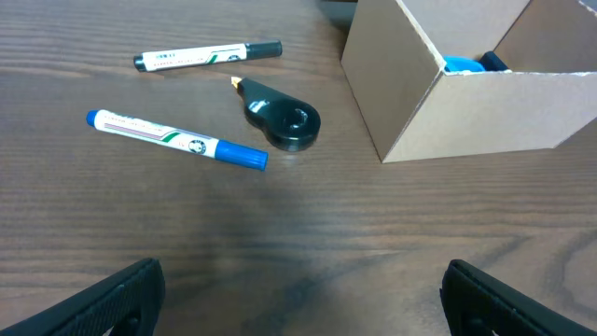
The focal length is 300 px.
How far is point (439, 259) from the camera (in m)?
0.22
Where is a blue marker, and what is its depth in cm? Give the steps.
Location: (117, 124)
Endpoints: (87, 116), (266, 161)
Size in the image = sqrt((266 - 87)^2 + (161 - 116)^2) = 185 px
Physical size ≈ 13.9 cm
Distance from the camera = focal length * physical size / size in the image = 300 * 13.9 / 185 = 22.5 cm
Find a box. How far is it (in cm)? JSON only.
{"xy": [440, 113], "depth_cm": 21.2}
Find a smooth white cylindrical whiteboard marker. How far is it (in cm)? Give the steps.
Location: (154, 61)
Endpoints: (134, 63), (281, 45)
Size in the image = sqrt((281 - 134)^2 + (63 - 45)^2) = 148 px
Physical size ≈ 13.8 cm
Distance from the camera = focal length * physical size / size in the image = 300 * 13.8 / 148 = 28.0 cm
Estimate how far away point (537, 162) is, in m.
0.29
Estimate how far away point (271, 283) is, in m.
0.19
